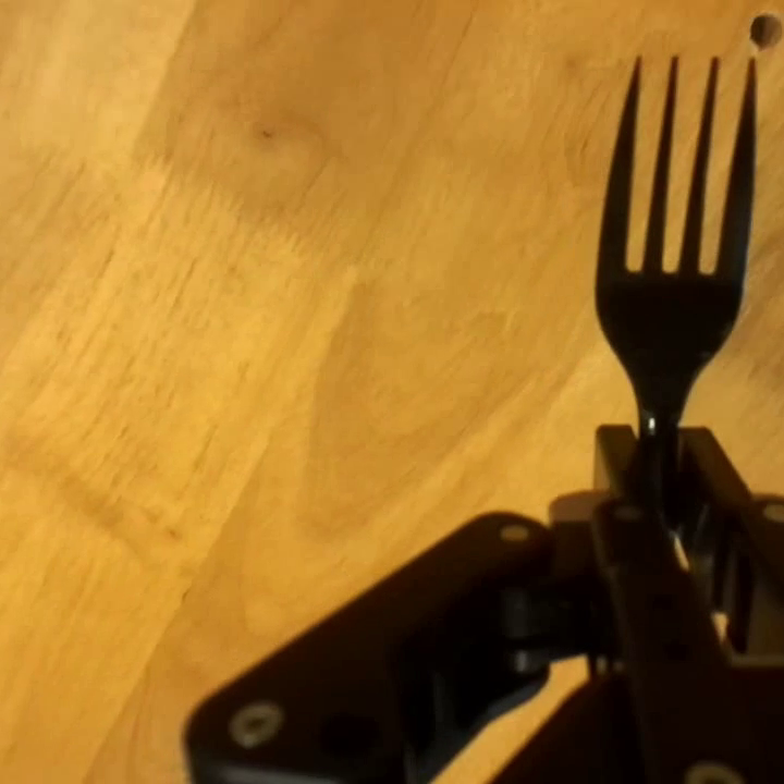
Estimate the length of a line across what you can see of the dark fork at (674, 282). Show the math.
True size ≈ 2.8 cm
Endpoints: (597, 273), (742, 290)
Apparent size = √((742 - 597)² + (290 - 273)²) = 146 px
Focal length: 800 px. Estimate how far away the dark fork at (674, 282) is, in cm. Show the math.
Depth = focal length × true size / apparent size = 800 × 2.8 / 146 = 15.3 cm
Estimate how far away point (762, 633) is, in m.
0.120
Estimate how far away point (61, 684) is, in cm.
30.3
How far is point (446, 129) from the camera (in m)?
0.239
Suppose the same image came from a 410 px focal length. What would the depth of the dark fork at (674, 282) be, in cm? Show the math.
Depth = focal length × true size / apparent size = 410 × 2.8 / 146 = 7.9 cm
